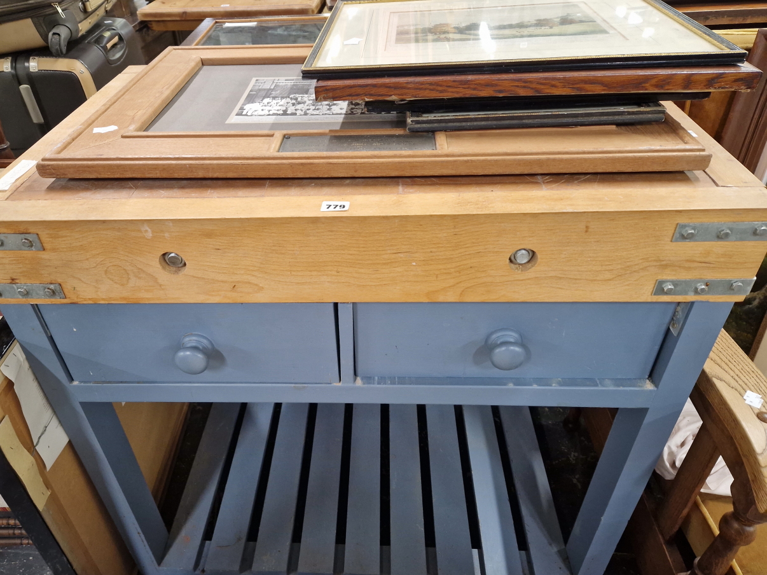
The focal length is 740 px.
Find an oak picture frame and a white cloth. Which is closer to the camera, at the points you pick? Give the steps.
Oak picture frame: at (266, 154), depth: about 77.7 cm
White cloth: at (682, 449), depth: about 106.9 cm
Depths: 77.7 < 106.9
Closer to the camera: oak picture frame
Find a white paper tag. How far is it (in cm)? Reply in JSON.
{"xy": [35, 407], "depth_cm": 90.7}
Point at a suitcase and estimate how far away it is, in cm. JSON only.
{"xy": [57, 79], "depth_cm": 187.7}
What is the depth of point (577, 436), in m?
1.425
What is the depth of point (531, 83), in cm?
73.5
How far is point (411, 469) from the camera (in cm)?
129.9
